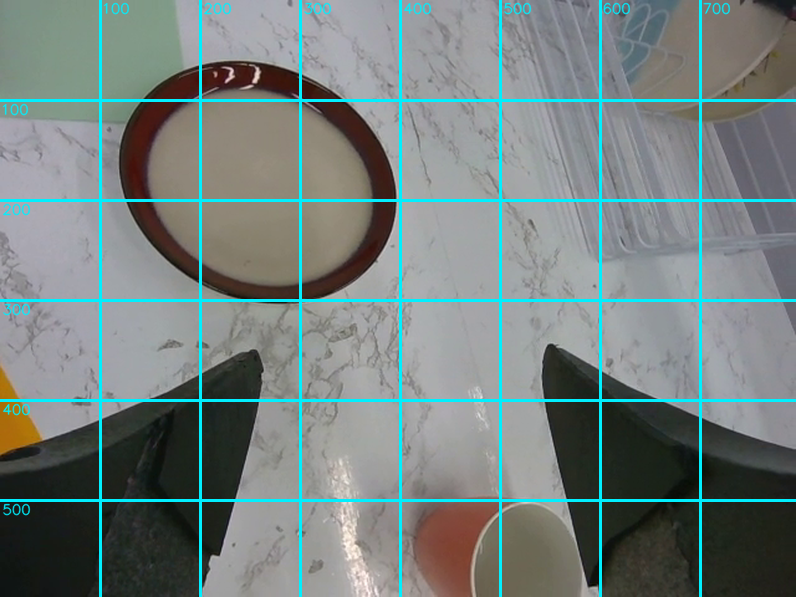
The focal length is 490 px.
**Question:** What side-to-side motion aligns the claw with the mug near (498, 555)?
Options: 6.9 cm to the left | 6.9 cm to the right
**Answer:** 6.9 cm to the right

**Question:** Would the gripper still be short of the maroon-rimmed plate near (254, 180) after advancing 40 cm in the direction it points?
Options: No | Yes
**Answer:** No

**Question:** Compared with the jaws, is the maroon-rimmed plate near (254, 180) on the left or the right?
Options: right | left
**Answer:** left

